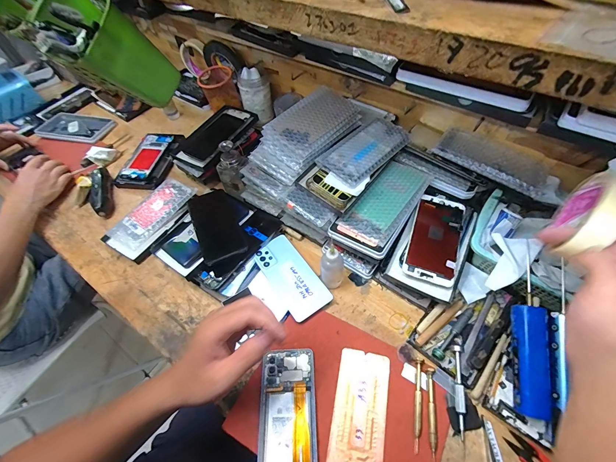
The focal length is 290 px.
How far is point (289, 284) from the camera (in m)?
0.50
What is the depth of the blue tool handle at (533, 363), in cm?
37.3
